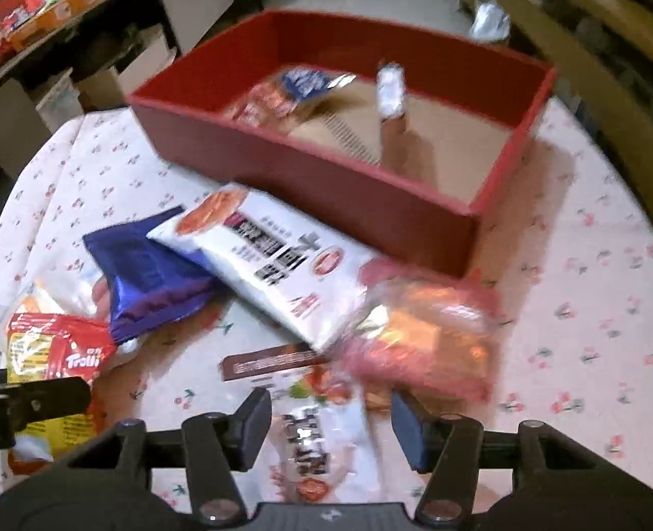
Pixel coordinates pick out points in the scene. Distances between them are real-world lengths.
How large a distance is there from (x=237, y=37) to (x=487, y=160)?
260 mm

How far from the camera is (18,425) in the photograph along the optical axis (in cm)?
10.5

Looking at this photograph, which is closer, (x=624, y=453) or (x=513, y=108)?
(x=624, y=453)

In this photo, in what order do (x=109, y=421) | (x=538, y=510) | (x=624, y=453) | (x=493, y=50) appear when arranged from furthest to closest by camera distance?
(x=493, y=50)
(x=109, y=421)
(x=624, y=453)
(x=538, y=510)

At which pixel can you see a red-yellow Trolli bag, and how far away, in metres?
[47,353], 0.161 metres

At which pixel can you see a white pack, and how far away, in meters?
(276,262), 0.200 meters

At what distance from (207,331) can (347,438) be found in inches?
4.14

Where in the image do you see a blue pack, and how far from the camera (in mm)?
[149,277], 206 mm

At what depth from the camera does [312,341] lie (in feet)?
0.557

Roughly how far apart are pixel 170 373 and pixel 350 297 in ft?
0.365

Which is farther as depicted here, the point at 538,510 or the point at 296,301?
the point at 296,301

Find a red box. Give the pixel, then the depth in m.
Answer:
(327, 181), 0.195 m

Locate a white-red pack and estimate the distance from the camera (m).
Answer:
(317,440), 0.159 m

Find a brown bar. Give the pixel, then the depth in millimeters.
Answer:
(271, 364), 196 millimeters

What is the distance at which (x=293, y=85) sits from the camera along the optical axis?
11.79 inches

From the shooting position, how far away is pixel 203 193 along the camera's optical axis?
10.96 inches

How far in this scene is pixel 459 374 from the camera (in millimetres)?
154

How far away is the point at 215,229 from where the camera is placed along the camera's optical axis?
21.0 centimetres

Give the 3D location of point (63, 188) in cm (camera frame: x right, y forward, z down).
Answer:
(-27.4, 32.3, -8.9)

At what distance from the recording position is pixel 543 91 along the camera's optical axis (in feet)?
0.662

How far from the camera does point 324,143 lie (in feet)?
0.943

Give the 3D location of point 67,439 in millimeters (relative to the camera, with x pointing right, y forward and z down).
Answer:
(-135, 146, 85)

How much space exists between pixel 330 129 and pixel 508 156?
16.6 centimetres
